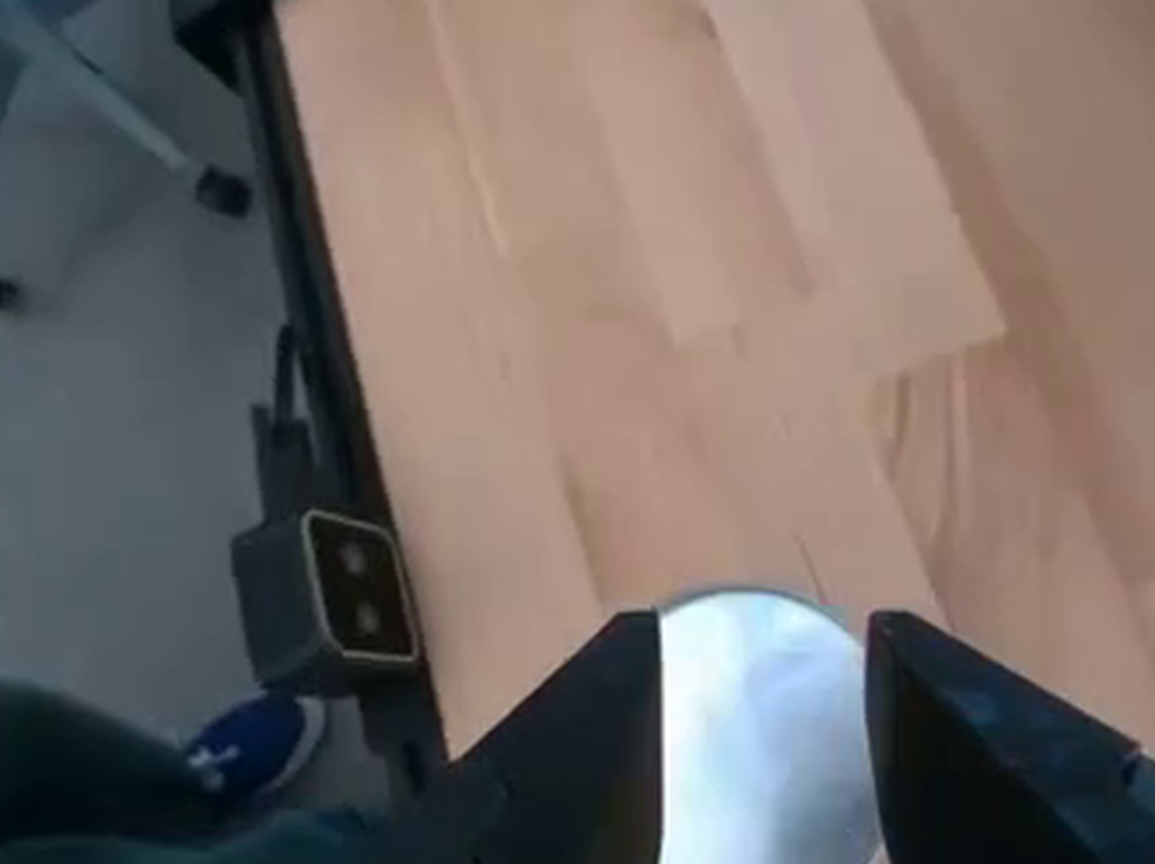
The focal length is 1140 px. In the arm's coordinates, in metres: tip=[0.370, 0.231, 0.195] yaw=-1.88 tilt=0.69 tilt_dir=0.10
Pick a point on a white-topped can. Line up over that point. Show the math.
White-topped can: pixel (740, 764)
Going straight down, the gripper lands at: (953, 726)
Gap right in the picture ≈ -0.030 m
Gap up in the picture ≈ -0.011 m
Picture right, in the arm's axes = (cos(yaw), sin(yaw)) = (cos(-1.88), sin(-1.88)) = (-0.304, -0.953)
Picture up, in the arm's axes = (-sin(yaw), cos(yaw)) = (0.953, -0.304)
Move = gap right · picture right + gap up · picture up = -0.030 · (-0.304, -0.953) + (-0.011) · (0.953, -0.304) = (-0.001, 0.032) m
Target = tip + move = (0.370, 0.231) + (-0.001, 0.032) = (0.369, 0.263) m
Distance to move = √((-0.001)² + 0.032²) = 0.032 m
Lined up already (within 0.02 m)? 0.032 ≥ 0.02, so no
